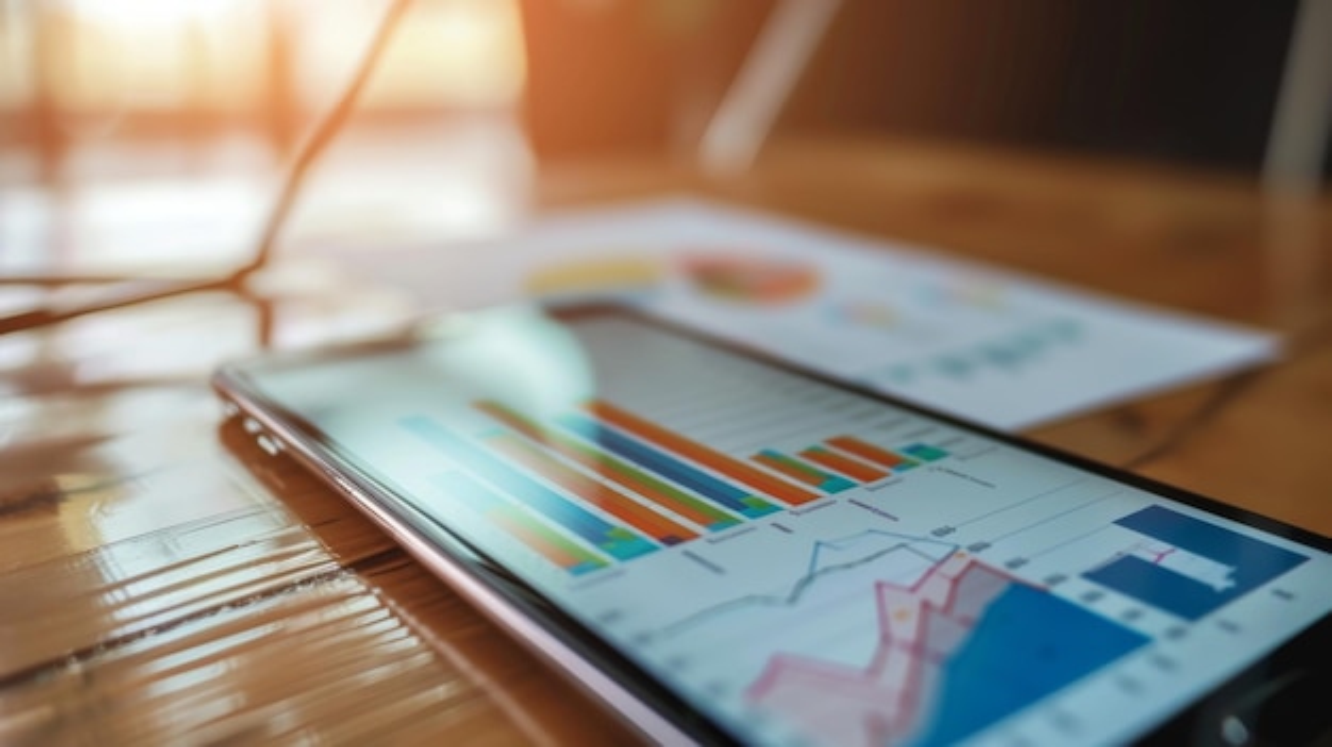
Check: the white paper document nearer than 20 centimeters to camera?
A: No
B: Yes
=> A
Check: pixel <726, 631> nearer than 10 centimeters to camera?
A: No
B: Yes
=> A
Check: pixel <418, 505> nearer than 17 centimeters to camera?
A: Yes
B: No
=> B
